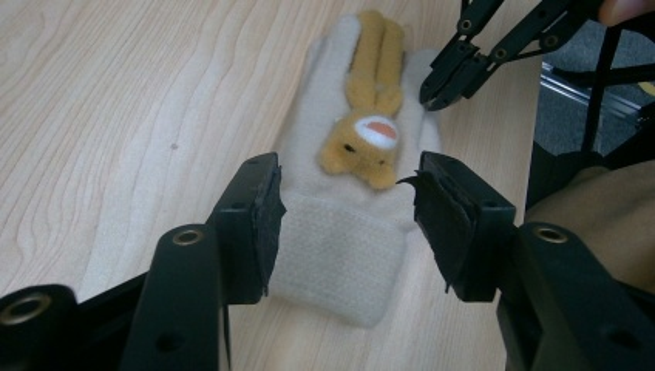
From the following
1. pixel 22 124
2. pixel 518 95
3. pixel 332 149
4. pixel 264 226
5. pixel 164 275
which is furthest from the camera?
pixel 518 95

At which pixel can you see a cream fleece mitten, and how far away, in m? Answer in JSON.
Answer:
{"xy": [340, 232], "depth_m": 0.181}

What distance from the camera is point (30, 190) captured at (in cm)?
18.7

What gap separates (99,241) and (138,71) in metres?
0.112

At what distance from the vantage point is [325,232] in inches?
7.10

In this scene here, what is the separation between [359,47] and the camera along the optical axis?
0.222m

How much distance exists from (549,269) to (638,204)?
0.242 m

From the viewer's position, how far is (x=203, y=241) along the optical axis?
2.86 inches

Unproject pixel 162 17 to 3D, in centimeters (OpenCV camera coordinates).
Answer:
(-11.7, -12.0, 23.7)

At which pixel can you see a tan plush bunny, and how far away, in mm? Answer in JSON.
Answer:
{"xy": [373, 116], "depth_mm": 173}

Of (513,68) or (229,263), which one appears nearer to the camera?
(229,263)

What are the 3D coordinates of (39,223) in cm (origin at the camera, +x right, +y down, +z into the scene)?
(-15.8, 2.1, 18.3)

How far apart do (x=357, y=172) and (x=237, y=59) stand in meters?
0.128

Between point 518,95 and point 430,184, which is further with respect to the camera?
point 518,95

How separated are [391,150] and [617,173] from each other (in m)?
0.205

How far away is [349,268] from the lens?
0.592 ft

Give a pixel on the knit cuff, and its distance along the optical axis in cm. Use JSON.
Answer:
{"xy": [340, 262], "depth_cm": 18.0}

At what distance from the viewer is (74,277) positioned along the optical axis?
0.177m

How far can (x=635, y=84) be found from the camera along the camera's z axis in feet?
3.307

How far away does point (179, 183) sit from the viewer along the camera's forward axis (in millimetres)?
202
